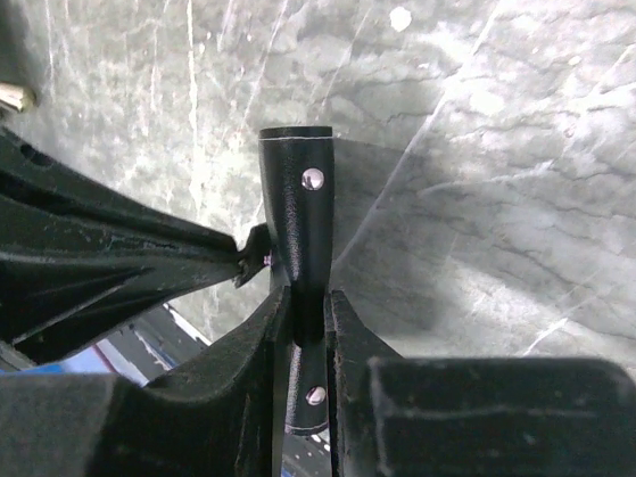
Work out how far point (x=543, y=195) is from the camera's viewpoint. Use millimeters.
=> It's 132 millimeters away.
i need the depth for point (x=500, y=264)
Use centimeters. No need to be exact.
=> The depth is 15 centimeters.
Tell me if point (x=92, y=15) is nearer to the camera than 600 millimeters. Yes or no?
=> Yes
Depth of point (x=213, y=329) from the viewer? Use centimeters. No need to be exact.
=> Maybe 31 centimeters.
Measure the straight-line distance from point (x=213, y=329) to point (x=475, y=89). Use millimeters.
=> My estimate is 238 millimeters.
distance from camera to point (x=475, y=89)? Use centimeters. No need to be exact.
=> 14 centimeters or so.
